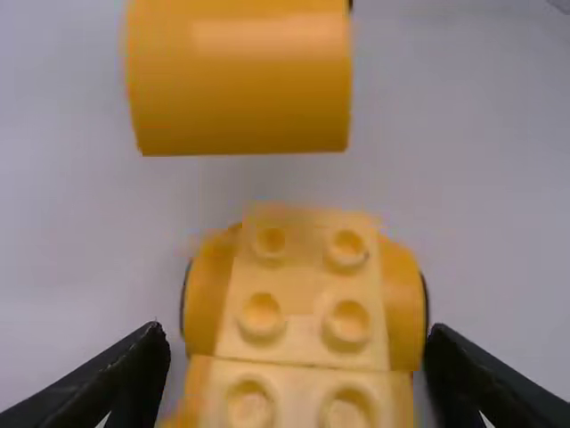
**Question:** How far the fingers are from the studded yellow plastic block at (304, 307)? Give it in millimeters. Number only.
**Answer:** 33

